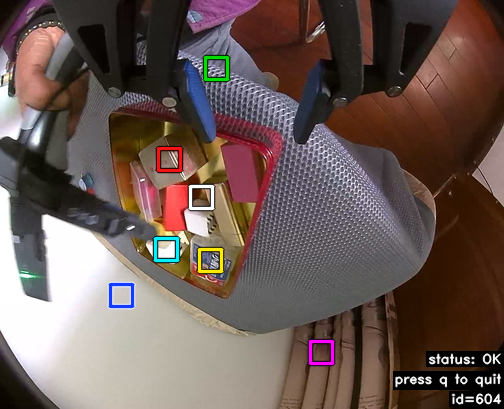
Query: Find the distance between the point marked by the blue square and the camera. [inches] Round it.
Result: 17 inches
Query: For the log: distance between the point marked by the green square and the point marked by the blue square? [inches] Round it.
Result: 25 inches
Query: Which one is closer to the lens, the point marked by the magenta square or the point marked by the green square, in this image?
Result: The point marked by the green square
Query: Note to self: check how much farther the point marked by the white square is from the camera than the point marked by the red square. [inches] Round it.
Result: 3 inches
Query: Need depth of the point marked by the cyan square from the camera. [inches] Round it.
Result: 10 inches
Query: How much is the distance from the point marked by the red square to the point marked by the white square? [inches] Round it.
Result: 3 inches
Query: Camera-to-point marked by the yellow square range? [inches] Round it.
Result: 10 inches
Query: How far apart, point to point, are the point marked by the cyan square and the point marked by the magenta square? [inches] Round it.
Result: 27 inches
